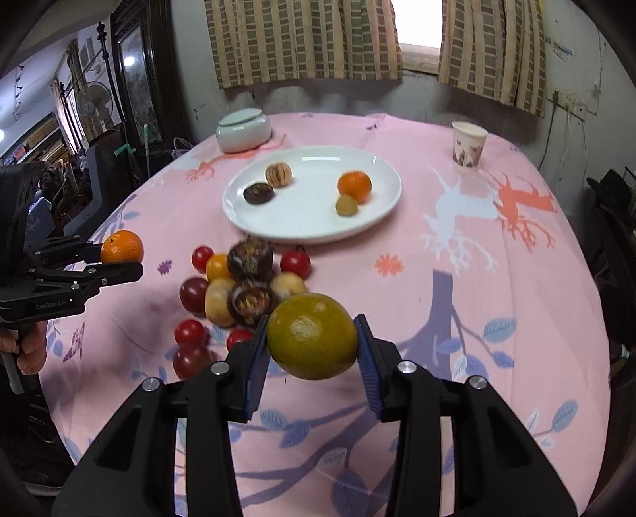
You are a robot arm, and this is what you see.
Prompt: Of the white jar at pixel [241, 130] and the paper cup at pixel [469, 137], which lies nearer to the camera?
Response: The paper cup

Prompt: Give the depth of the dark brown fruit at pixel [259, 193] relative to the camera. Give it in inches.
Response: Roughly 13.3 inches

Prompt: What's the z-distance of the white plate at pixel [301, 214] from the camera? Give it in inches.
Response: Roughly 12.8 inches

